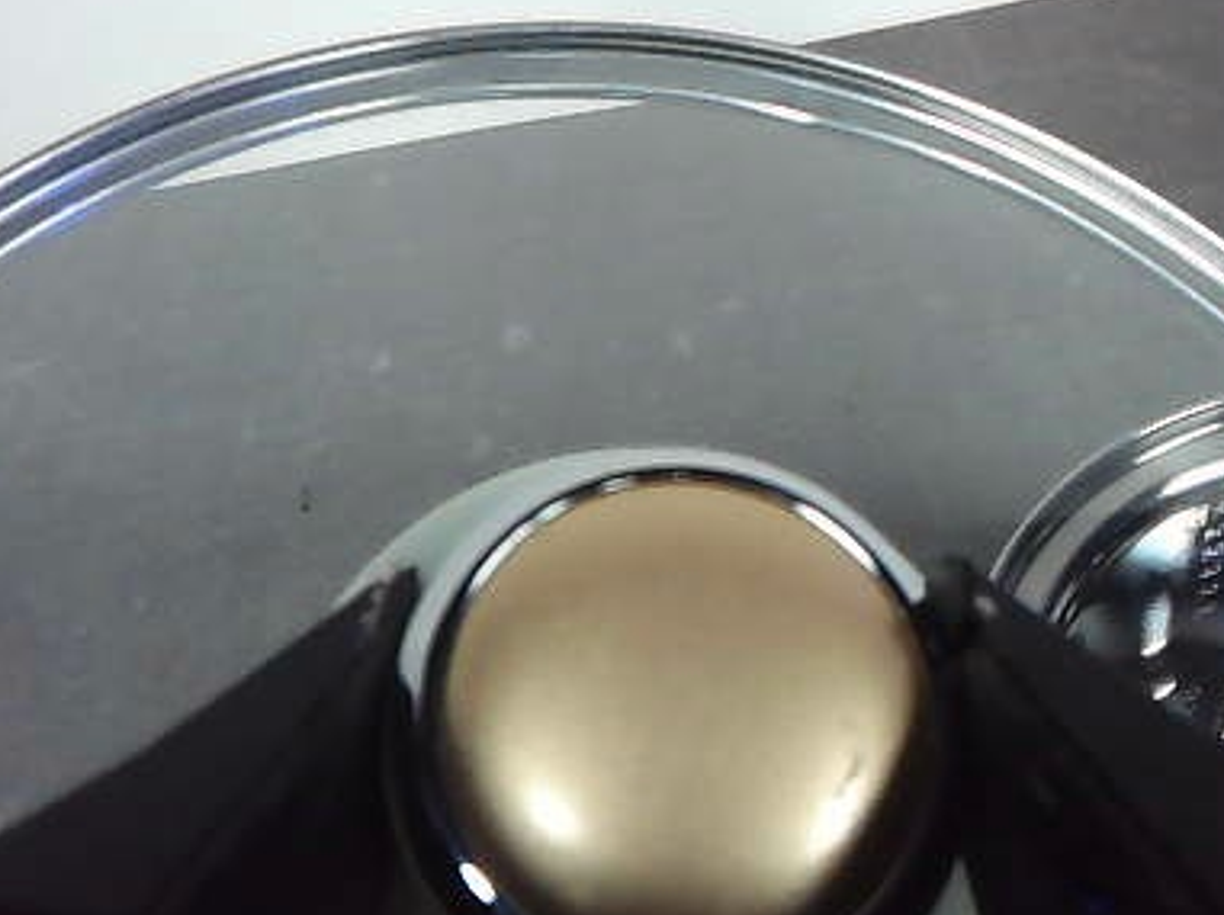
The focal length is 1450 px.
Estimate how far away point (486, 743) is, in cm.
10.8
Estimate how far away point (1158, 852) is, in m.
0.09
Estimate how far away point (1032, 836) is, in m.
0.11
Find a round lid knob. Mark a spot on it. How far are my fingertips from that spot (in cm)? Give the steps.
Where the fingertips would meet: pixel (675, 610), depth ~ 13.3 cm
Round lid knob: pixel (685, 701), depth ~ 10.9 cm
Ahead = object depth - fingertip depth = 10.9 - 13.3 = -2.4 cm
Right of the fingertips ~ 0.1 cm
Down from the fingertips ~ 0.2 cm
Total distance = sqrt(ahead**2 + right**2 + down**2) = sqrt((-2.4)**2 + 0.1**2 + 0.2**2) = 2.4 cm
